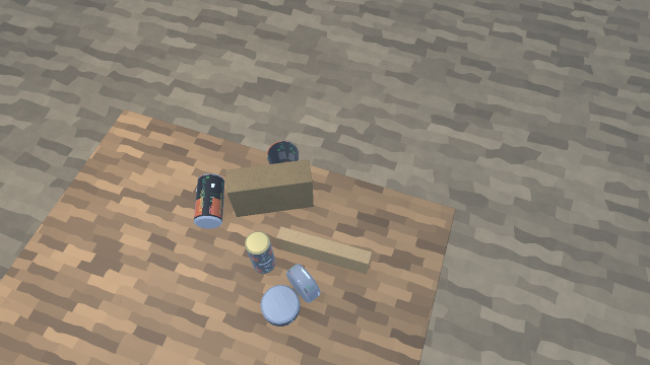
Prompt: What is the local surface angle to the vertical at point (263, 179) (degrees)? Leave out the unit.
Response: 90

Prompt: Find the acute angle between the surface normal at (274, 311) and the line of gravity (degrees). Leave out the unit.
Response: 0

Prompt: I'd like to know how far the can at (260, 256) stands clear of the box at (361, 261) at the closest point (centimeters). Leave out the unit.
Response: 2.2

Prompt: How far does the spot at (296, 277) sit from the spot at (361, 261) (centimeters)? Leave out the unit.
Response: 14.7

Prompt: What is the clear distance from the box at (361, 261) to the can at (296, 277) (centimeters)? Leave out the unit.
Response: 3.8

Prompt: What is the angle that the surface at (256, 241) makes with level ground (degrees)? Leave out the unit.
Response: 0

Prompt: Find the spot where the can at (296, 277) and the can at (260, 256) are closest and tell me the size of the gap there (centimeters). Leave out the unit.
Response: 4.1

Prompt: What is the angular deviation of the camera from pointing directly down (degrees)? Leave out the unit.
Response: 30

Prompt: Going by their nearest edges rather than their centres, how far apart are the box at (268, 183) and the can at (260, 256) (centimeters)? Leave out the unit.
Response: 10.3

